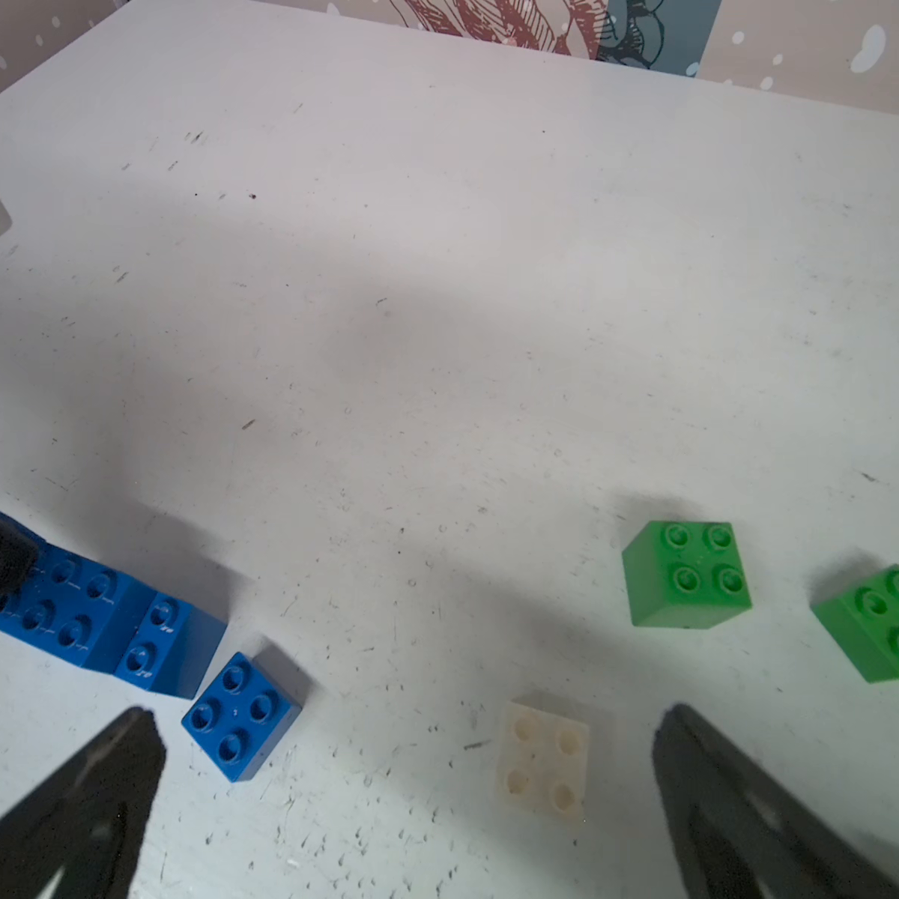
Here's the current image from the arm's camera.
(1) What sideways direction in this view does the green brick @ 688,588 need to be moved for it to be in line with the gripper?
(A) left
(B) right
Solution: (A)
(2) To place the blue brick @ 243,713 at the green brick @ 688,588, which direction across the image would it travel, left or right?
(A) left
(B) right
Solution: (B)
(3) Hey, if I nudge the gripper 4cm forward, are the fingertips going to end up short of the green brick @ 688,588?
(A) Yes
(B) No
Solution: (A)
